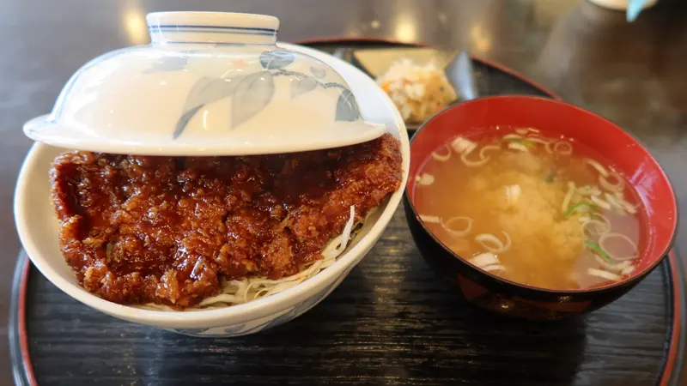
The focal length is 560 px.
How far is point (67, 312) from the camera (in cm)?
26.1
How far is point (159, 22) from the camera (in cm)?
21.4
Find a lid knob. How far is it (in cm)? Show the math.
Position in the image: (211, 27)
Edges: (148, 26), (276, 29)
Size in pixels = √((276 - 148)² + (29 - 26)²) = 128 px
True size ≈ 4.9 cm
Depth = focal length · true size / size in pixels = 560 · 4.9 / 128 = 21.4 cm
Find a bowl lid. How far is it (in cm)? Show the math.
Position in the image: (204, 94)
Edges: (24, 125), (349, 92)
Size in pixels = √((349 - 24)² + (125 - 92)²) = 327 px
True size ≈ 12.0 cm
Depth = focal length · true size / size in pixels = 560 · 12.0 / 327 = 20.6 cm
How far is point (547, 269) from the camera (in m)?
0.27
